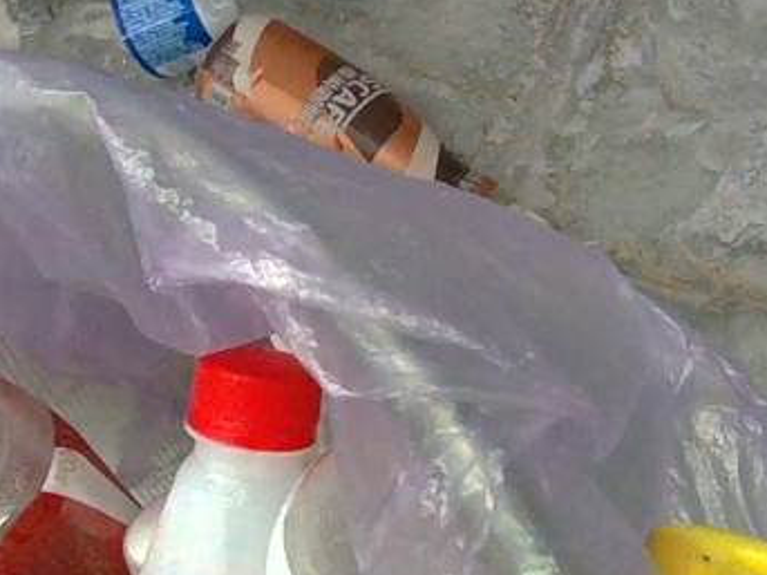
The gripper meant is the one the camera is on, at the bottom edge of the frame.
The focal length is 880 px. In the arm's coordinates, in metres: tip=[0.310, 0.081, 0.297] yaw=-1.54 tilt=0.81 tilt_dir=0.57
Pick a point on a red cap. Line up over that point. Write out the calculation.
Red cap: pixel (256, 399)
Going straight down, the gripper lands at: (643, 472)
Offset right in the image ~ -0.053 m
Offset up in the image ~ 0.024 m
Image right, in the arm's axes = (cos(yaw), sin(yaw)) = (cos(-1.54), sin(-1.54)) = (0.031, -1.000)
Image up, in the arm's axes = (-sin(yaw), cos(yaw)) = (1.000, 0.031)
Move = offset right * image right + offset up * image up = -0.053 * (0.031, -1.000) + 0.024 * (1.000, 0.031) = (0.022, 0.054) m
Target = tip + move = (0.310, 0.081) + (0.022, 0.054) = (0.332, 0.135) m
Distance to move = sqrt(0.022**2 + 0.054**2) = 0.058 m
Lined up before the move (within 0.02 m)? 0.058 >= 0.02, so no
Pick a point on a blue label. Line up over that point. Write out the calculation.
Blue label: pixel (162, 30)
Going straight down, the gripper lands at: (643, 472)
Offset right in the image ~ -0.188 m
Offset up in the image ~ 0.208 m
Image right, in the arm's axes = (cos(yaw), sin(yaw)) = (cos(-1.54), sin(-1.54)) = (0.031, -1.000)
Image up, in the arm's axes = (-sin(yaw), cos(yaw)) = (1.000, 0.031)
Move = offset right * image right + offset up * image up = -0.188 * (0.031, -1.000) + 0.208 * (1.000, 0.031) = (0.202, 0.194) m
Target = tip + move = (0.310, 0.081) + (0.202, 0.194) = (0.512, 0.275) m
Distance to move = sqrt(0.202**2 + 0.194**2) = 0.280 m
Lined up before the move (within 0.02 m)? 0.280 >= 0.02, so no
